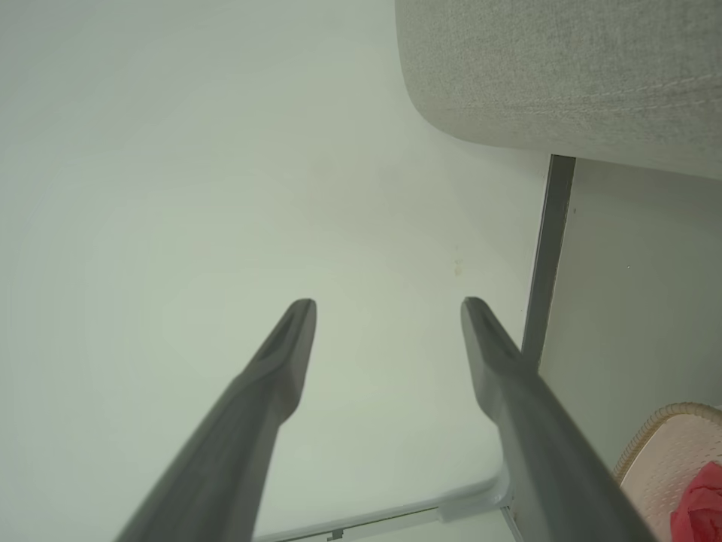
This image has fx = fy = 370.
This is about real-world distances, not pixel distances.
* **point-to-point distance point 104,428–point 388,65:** 0.79 meters
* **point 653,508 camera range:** 0.40 meters
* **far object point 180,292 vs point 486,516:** Point 486,516
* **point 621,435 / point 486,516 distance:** 0.48 meters
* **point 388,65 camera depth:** 0.53 meters
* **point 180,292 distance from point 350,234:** 0.29 meters
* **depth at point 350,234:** 0.61 meters
